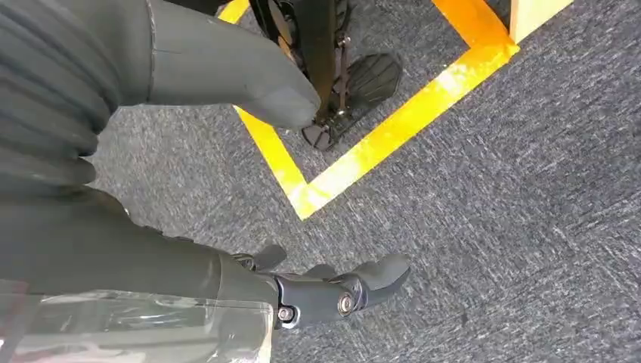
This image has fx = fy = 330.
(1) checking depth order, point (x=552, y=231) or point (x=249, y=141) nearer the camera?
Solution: point (x=552, y=231)
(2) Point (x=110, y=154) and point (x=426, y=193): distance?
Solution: 40.6 in
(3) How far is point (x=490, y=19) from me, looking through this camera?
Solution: 22.2 in
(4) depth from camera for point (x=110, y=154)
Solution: 43.0 in
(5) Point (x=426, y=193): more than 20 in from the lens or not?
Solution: yes
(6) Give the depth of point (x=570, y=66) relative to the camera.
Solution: 20.1 in
